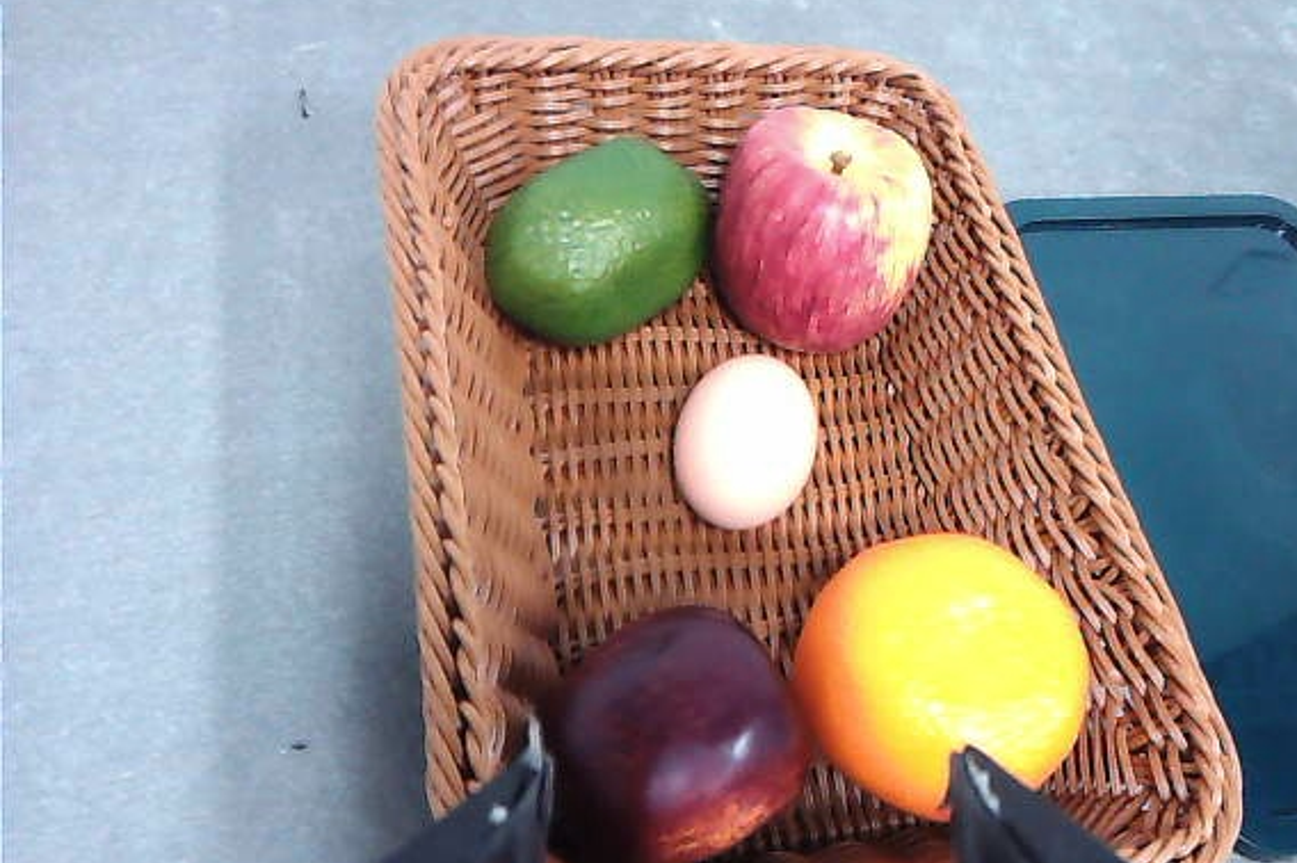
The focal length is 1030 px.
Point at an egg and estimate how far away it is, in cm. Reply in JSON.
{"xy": [747, 418], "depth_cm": 30.8}
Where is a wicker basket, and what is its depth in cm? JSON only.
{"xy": [556, 533], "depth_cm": 31.9}
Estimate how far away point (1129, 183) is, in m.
0.469
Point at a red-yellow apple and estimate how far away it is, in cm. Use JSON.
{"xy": [825, 224], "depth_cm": 31.5}
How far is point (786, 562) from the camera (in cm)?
33.0
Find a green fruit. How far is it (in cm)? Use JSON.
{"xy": [601, 238], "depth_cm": 31.4}
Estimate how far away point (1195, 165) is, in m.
0.484
